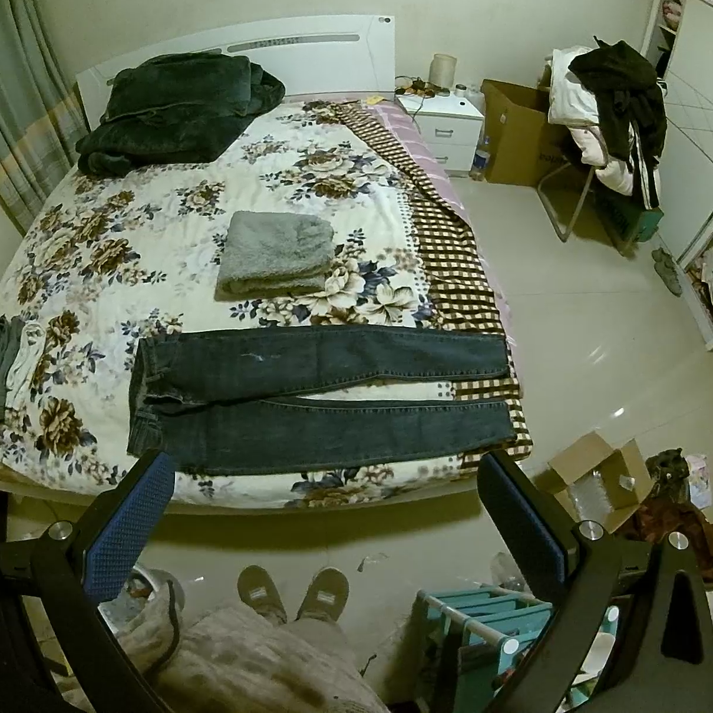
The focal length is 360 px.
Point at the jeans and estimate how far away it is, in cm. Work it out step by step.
Location: (215, 400)
Endpoints: (316, 326), (322, 469)
Apparent span = sqrt((322 - 316)^2 + (469 - 326)^2) = 143 px
True span: about 32.2 cm
Depth = focal length * true span / apparent span = 360 * 32.2 / 143 = 81.1 cm
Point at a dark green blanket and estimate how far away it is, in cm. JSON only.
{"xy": [179, 108], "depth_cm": 119.9}
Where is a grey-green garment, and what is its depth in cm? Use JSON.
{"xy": [274, 254], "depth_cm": 86.0}
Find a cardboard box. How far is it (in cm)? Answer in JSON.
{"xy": [601, 482], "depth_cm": 99.4}
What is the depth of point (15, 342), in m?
0.784
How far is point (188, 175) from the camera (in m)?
1.198
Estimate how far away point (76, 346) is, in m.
0.851
